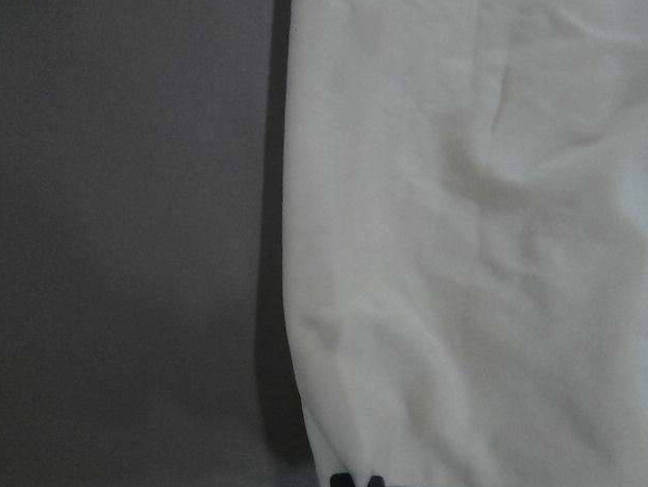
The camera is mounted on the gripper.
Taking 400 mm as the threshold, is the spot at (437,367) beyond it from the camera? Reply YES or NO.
NO
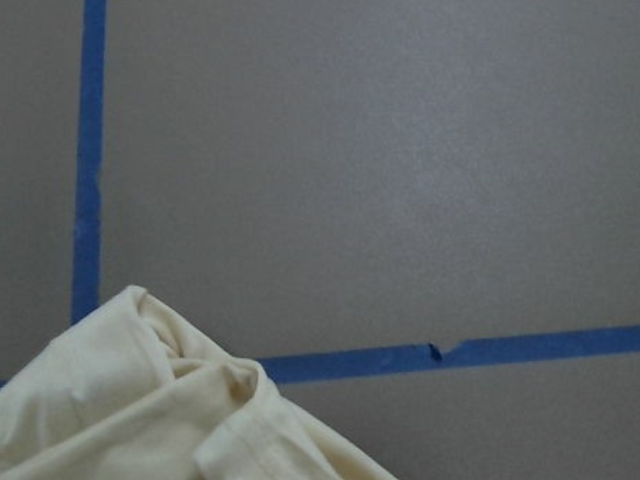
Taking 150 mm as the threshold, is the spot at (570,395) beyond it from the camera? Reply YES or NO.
YES
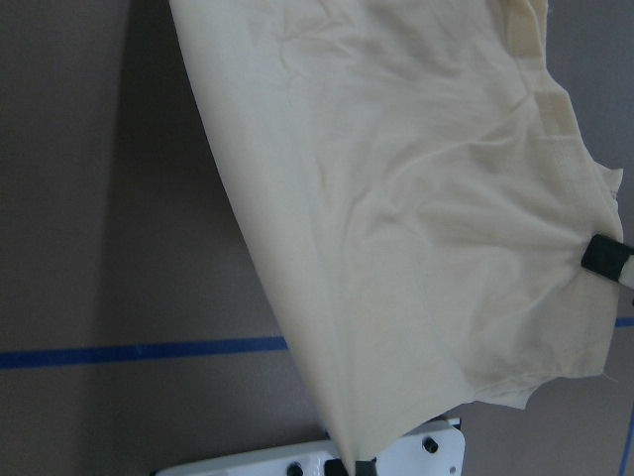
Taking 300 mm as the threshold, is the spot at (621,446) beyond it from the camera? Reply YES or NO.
YES
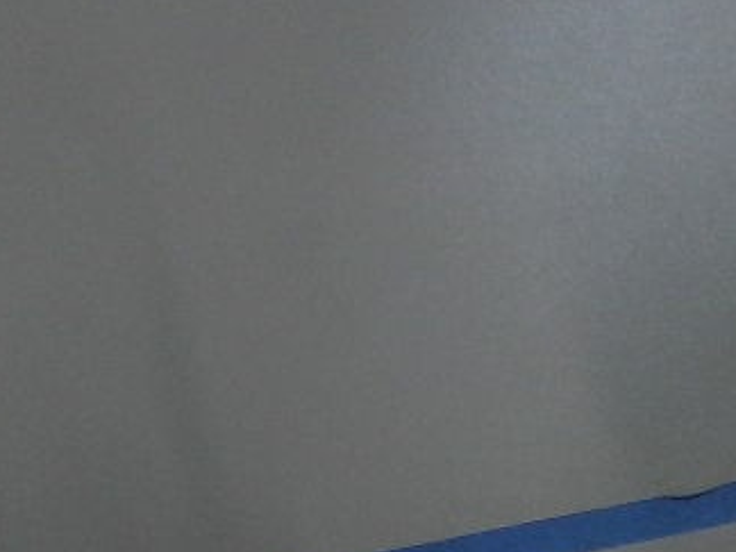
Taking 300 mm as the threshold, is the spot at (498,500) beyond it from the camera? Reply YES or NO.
NO
